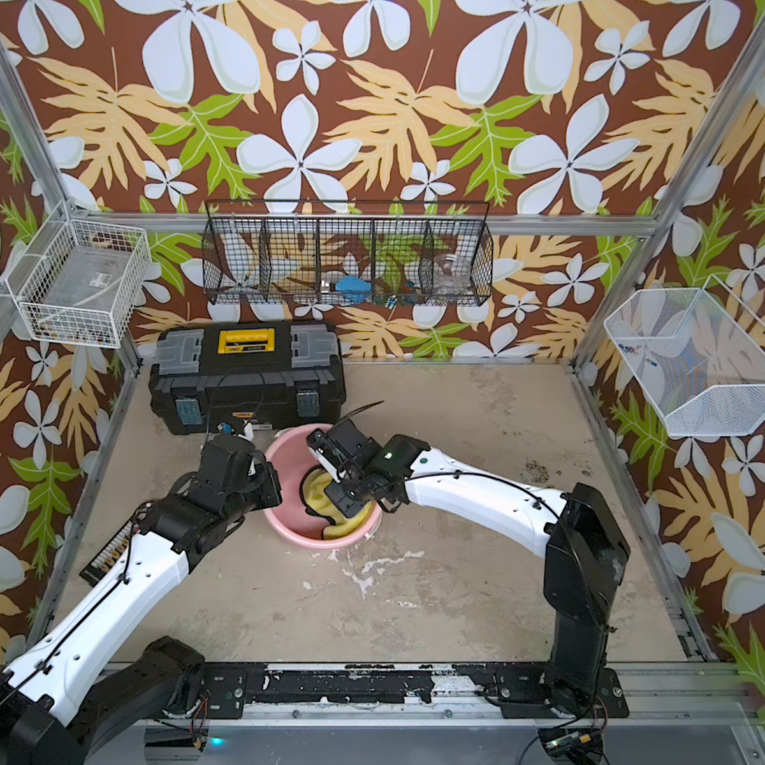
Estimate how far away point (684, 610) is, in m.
0.879
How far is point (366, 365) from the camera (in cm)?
123.9
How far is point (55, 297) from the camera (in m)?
0.837
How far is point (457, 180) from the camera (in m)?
0.895
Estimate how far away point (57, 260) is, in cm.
87.7
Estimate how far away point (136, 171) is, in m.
0.885
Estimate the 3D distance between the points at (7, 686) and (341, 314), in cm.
94.2
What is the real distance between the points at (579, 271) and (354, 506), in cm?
76.9
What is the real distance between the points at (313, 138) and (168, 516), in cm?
69.5
